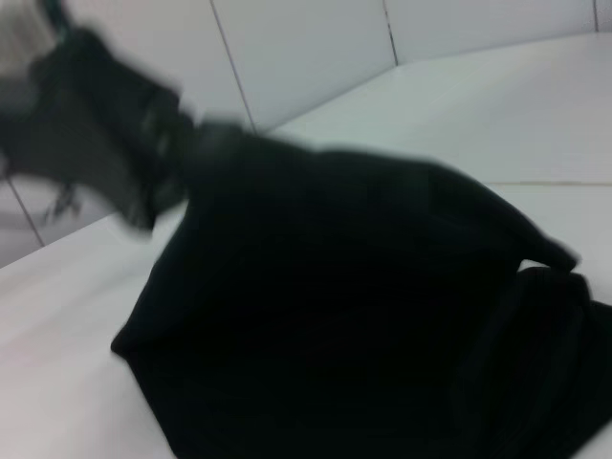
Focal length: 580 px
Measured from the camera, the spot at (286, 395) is 32.3 centimetres away.
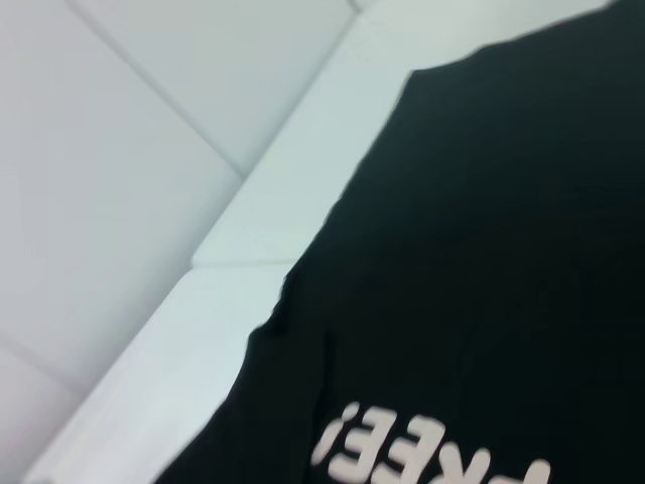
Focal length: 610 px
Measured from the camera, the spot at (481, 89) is 64.2 centimetres away.
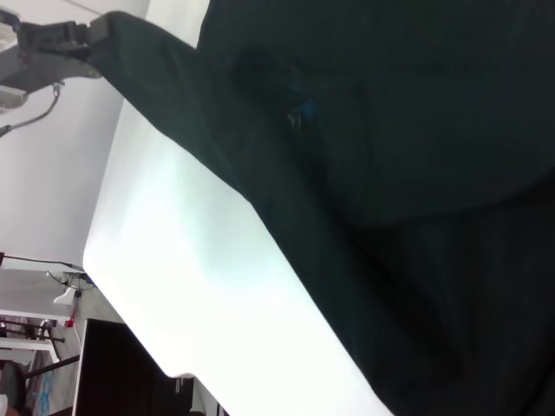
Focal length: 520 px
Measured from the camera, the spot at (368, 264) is 30.0 centimetres away.
